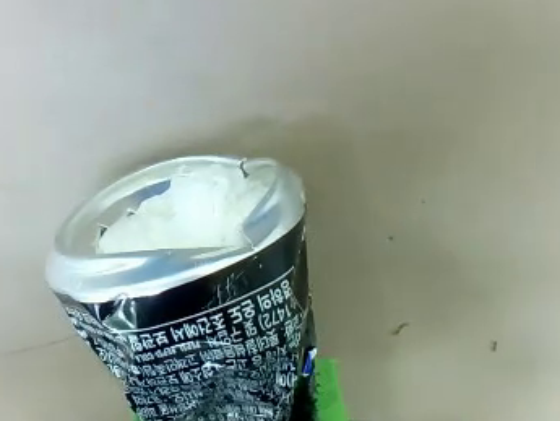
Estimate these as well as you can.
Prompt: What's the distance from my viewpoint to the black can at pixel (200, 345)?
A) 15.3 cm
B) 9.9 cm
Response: B) 9.9 cm

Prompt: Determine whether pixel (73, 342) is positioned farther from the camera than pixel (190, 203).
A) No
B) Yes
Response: B) Yes

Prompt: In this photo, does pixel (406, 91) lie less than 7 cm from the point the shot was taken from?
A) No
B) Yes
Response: A) No

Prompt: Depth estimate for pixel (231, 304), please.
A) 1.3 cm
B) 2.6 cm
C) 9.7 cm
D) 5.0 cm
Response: C) 9.7 cm

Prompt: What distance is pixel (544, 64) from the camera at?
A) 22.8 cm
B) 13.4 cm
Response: B) 13.4 cm

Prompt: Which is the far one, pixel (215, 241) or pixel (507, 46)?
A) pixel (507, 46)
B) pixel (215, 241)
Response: A) pixel (507, 46)

